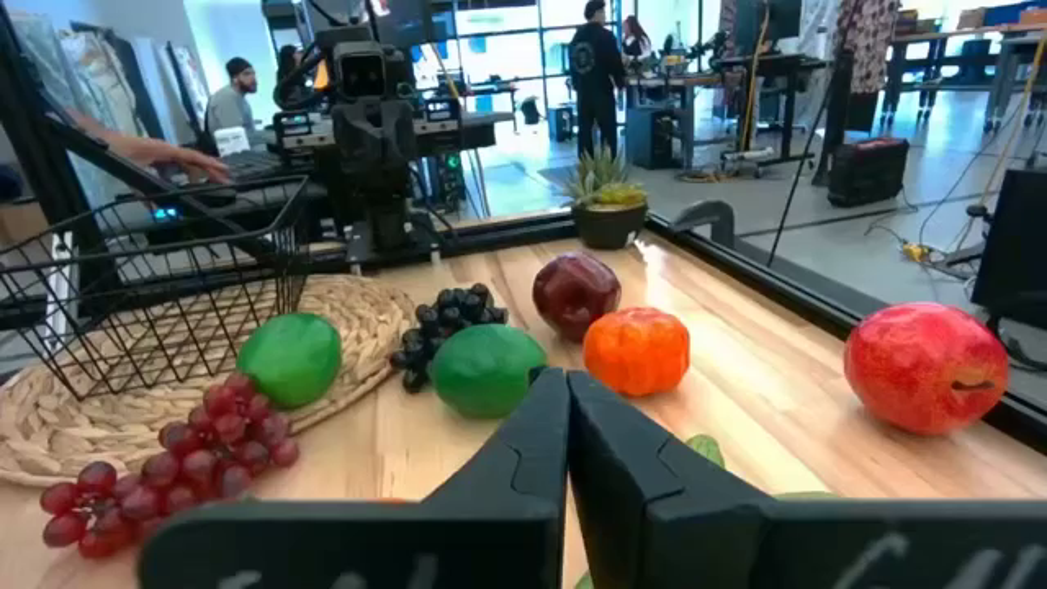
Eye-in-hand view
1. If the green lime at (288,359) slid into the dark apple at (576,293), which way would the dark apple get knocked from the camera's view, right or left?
Right.
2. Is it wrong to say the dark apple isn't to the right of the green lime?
Yes.
